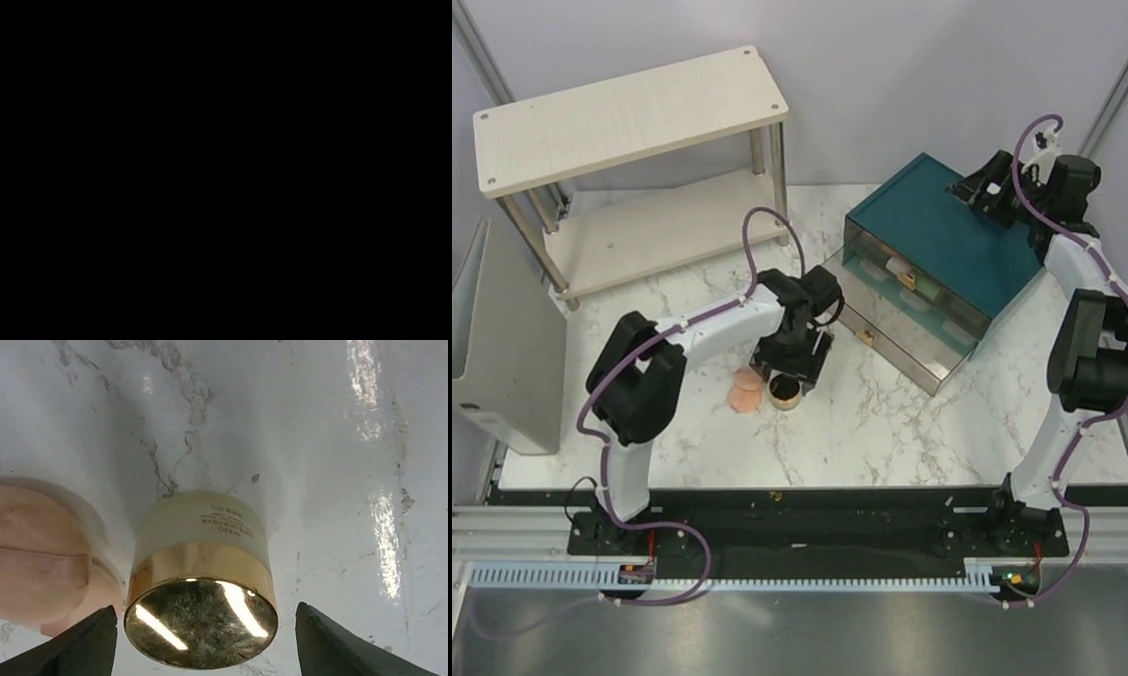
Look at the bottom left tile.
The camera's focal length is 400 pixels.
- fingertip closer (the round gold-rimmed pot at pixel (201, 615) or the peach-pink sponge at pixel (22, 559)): the round gold-rimmed pot
